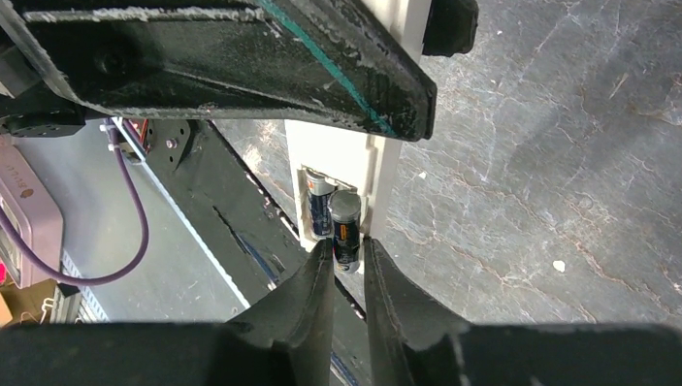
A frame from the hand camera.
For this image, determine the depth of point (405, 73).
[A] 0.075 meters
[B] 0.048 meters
A
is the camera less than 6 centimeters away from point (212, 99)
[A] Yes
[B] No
B
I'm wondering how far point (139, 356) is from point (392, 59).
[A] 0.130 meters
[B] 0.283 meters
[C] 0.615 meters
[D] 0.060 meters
D
